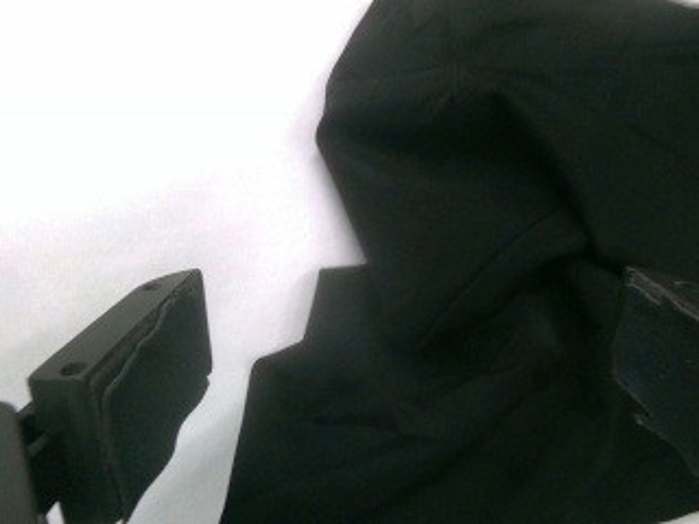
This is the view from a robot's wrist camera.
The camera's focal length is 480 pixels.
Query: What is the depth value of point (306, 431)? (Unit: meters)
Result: 0.116
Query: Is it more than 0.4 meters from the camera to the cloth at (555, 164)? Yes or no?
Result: No
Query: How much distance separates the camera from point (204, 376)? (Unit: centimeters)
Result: 9.4
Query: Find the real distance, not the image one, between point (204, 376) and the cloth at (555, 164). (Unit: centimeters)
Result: 15.2
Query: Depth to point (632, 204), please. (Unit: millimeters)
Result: 183
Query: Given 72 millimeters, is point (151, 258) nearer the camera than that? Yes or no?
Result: No
